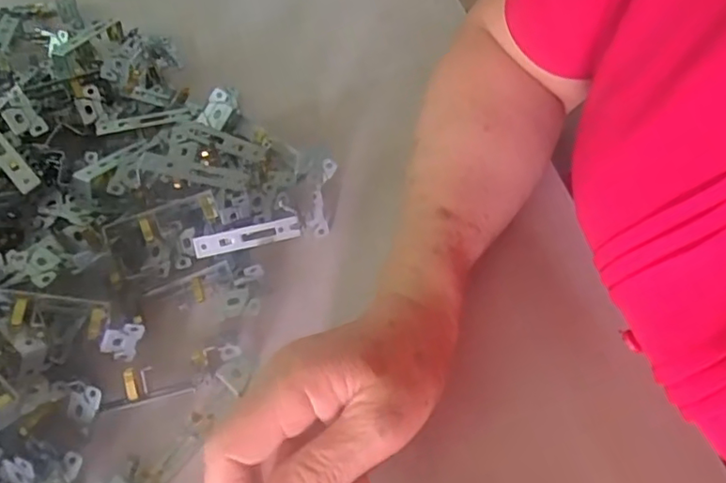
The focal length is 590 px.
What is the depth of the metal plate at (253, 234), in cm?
38.0
